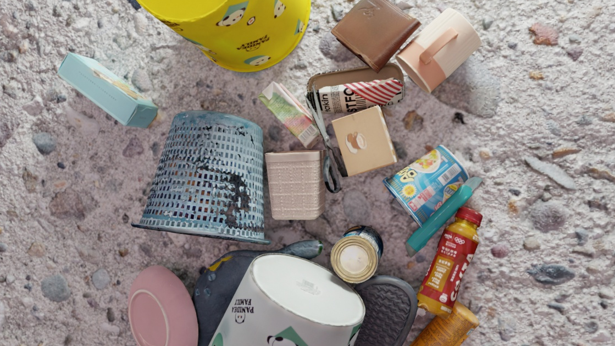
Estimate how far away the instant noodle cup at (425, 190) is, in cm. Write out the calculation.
Opposite edges: (399, 204), (453, 154)
Real span ≈ 11.7 cm
Span in pixels = √((453 − 399)² + (204 − 154)²) = 74 px
Focal length ≈ 500 px
Depth = focal length × real span ÷ span in pixels = 500 × 11.7 ÷ 74 = 79.1 cm
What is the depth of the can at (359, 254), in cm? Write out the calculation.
Opposite edges: (356, 225), (356, 283)
Real span ≈ 9.5 cm
Span in pixels = 283 − 225 = 58 px
Depth = focal length × real span ÷ span in pixels = 500 × 9.5 ÷ 58 = 81.9 cm
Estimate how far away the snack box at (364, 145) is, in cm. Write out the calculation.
Opposite edges: (355, 112), (373, 169)
Real span ≈ 9.7 cm
Span in pixels = √((373 − 355)² + (169 − 112)²) = 60 px
Depth = focal length × real span ÷ span in pixels = 500 × 9.7 ÷ 60 = 80.8 cm
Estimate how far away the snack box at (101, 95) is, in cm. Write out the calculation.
Opposite edges: (64, 58), (151, 123)
Real span ≈ 20.0 cm
Span in pixels = √((151 − 64)² + (123 − 58)²) = 109 px
Depth = focal length × real span ÷ span in pixels = 500 × 20.0 ÷ 109 = 91.7 cm
